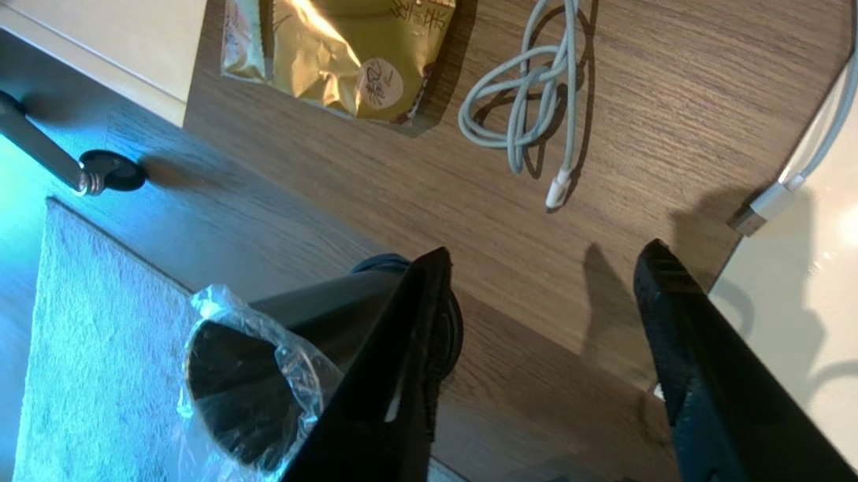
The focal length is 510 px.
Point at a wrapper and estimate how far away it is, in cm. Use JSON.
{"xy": [339, 54], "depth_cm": 24.9}
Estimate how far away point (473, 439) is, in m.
0.823
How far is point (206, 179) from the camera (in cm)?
92.2
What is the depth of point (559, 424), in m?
0.764
